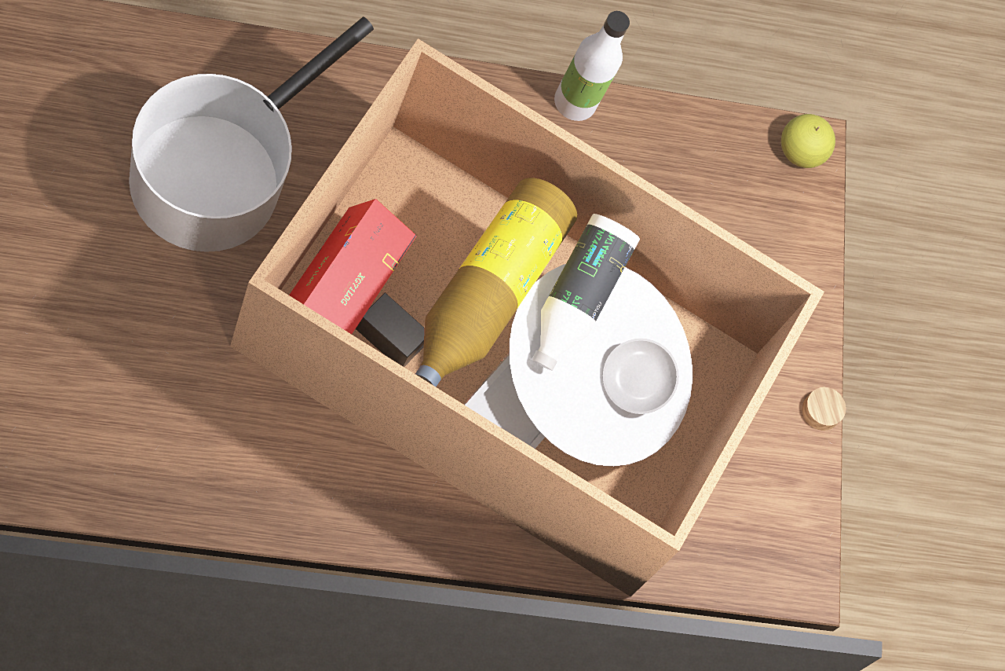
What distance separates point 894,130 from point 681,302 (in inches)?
45.47

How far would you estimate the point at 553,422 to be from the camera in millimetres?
2879

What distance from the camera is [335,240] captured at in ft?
9.675

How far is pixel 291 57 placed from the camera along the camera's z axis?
3.096 metres

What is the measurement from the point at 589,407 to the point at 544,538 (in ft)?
0.575

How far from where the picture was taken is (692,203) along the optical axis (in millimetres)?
3146

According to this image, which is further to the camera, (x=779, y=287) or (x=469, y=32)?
(x=469, y=32)

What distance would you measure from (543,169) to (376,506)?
484 millimetres

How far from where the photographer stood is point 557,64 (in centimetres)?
399.1

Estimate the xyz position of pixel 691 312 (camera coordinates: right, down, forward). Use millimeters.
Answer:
(252, -31, 3084)

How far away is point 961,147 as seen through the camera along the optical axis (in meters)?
4.104

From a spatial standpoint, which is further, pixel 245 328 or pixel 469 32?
pixel 469 32

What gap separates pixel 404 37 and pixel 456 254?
0.997 meters

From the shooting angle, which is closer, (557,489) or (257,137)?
(557,489)

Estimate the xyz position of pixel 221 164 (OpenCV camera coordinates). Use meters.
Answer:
(-0.367, -0.223, 3.016)

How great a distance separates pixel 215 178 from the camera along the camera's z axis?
9.864ft

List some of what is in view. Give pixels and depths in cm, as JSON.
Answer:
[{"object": "bottle", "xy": [592, 69], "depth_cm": 302.2}, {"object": "box", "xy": [354, 264], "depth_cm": 291.4}]

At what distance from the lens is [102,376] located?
113.57 inches
